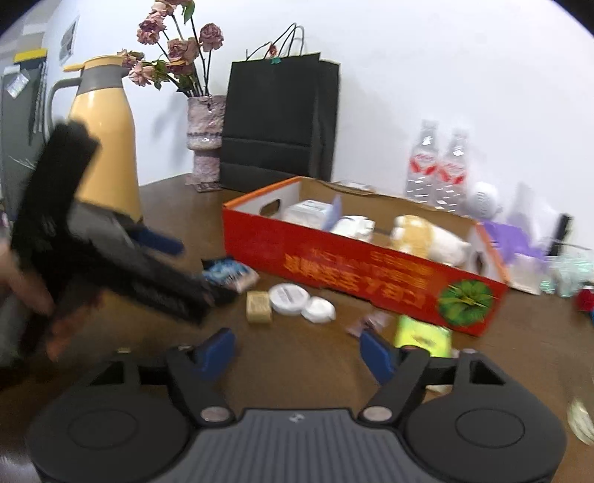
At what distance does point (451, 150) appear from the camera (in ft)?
1.519

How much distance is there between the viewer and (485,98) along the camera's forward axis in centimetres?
39.9

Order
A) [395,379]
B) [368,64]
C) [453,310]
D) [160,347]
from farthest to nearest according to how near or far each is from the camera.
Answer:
[368,64], [453,310], [160,347], [395,379]

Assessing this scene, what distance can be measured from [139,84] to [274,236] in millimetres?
610

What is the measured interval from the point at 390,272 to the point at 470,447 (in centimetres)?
23.1

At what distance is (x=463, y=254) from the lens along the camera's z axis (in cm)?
36.2

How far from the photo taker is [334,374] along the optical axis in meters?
0.210

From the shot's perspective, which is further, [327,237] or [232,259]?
[232,259]

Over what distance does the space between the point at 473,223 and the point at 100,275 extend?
0.489 m

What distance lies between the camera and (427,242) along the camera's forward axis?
0.354m

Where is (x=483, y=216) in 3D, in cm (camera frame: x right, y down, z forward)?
(36.8, -10.2, 45.8)

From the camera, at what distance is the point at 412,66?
44.3 cm

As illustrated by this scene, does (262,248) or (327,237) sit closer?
(327,237)

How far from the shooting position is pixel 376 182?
604 mm

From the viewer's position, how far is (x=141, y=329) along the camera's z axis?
22.7 centimetres

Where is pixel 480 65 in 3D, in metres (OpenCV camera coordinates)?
(0.381, -0.422, 0.367)

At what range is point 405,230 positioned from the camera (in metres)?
0.357

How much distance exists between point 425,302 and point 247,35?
789mm

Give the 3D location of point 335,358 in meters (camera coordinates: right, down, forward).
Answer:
(0.030, 0.078, 0.225)

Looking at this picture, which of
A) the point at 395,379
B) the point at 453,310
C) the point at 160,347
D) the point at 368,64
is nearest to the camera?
the point at 395,379

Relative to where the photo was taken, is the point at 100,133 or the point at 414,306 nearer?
the point at 414,306

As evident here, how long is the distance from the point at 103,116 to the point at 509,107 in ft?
2.479

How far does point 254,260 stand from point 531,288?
440mm
